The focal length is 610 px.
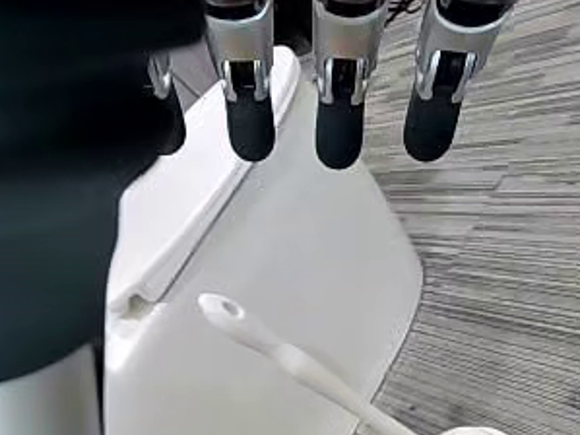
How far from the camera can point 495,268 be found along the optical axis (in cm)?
92.1

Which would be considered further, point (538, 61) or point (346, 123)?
point (538, 61)

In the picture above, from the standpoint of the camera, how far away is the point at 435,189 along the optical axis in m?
1.190

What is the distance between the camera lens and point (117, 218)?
6.4cm

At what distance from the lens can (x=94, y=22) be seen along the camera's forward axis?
5.6 centimetres

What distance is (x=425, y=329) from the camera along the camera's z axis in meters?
0.928

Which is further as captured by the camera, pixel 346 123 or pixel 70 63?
pixel 346 123

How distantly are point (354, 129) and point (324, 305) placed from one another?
545mm

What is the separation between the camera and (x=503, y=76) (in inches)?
49.99

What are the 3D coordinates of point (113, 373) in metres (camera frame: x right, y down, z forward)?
(-0.172, 0.152, 0.585)

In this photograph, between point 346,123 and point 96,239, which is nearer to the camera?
point 96,239

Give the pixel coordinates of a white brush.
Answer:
[379,424]

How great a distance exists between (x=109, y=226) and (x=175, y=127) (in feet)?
0.045

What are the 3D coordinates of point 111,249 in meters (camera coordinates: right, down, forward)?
(-0.019, 0.004, 0.066)

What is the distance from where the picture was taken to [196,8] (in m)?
0.066

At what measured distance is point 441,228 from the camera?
1.094 m

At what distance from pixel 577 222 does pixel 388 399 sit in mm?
361

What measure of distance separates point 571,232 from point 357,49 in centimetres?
79.9
